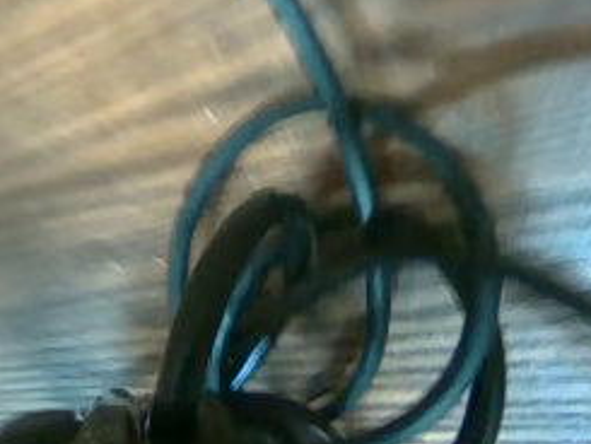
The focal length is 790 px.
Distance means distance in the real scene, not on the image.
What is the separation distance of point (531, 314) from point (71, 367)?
0.12m

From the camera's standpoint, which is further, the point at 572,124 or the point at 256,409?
the point at 256,409

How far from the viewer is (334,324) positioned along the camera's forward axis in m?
0.15

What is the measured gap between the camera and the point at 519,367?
14.4 cm

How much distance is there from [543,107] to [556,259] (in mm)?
26

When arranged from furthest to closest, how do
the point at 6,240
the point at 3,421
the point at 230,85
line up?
the point at 3,421
the point at 6,240
the point at 230,85

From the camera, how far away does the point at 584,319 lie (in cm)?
13.4

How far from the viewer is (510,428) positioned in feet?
0.50

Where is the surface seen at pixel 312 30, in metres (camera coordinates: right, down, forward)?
(0.002, -0.031, 0.125)

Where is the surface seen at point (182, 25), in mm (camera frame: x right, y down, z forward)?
(-20, -35, 134)

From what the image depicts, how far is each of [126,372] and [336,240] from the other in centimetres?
7.7

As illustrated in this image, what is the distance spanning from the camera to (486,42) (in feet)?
0.38

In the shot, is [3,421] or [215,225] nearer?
[215,225]

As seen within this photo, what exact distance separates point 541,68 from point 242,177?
0.06 meters

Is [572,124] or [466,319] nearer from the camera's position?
[572,124]

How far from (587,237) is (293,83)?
51mm

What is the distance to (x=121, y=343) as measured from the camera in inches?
7.30

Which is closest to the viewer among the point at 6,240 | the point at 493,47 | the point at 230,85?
the point at 493,47

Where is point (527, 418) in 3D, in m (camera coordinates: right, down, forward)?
(0.040, 0.034, 0.149)

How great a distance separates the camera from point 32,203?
0.17 m

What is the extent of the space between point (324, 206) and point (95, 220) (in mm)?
55

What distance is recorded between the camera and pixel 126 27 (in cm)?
13.9

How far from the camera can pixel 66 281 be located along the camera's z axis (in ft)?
0.60
